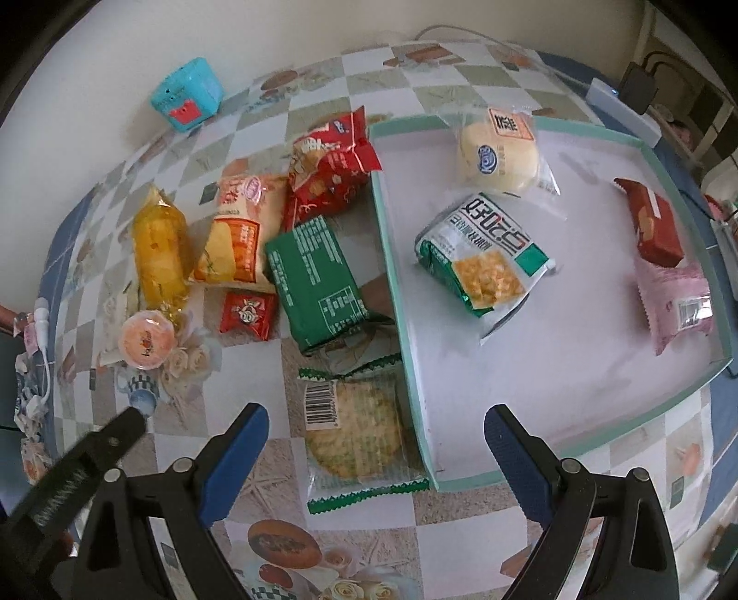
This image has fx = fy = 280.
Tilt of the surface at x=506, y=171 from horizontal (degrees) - 44°
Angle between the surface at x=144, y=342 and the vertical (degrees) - 25°
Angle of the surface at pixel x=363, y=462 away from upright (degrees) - 90°
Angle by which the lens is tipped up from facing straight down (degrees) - 21°
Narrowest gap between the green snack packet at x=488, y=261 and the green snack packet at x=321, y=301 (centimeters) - 3.2 centimeters
